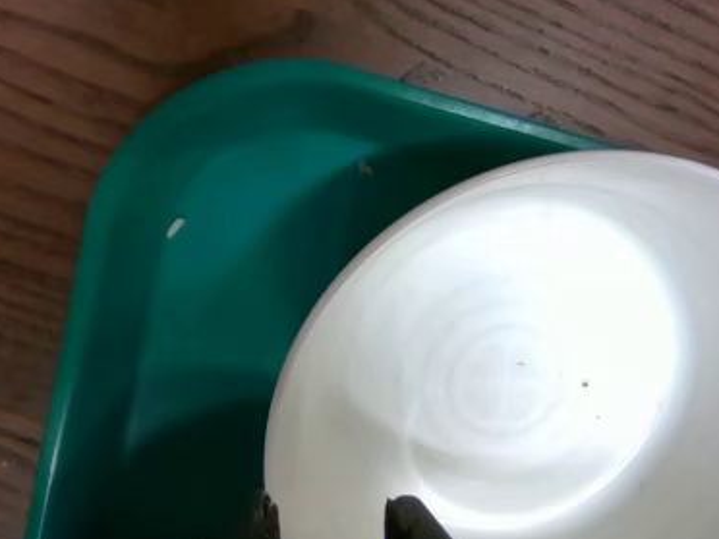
What distance is the point at column 316, row 203 from the camera at in centimetres? about 15.3 centimetres
Depth to the point at column 669, row 111, please. Answer in centimetres. about 16.1 centimetres
How far is the point at column 547, row 14 from where the picture was taken in centimetres? about 15.3 centimetres
distance from the point at column 621, row 82 to the point at column 410, row 252 in centimetres? about 6.7 centimetres
Measure the straight-line distance from the point at column 544, row 74 to the point at column 669, row 111. Answer in centimetres. about 3.4 centimetres
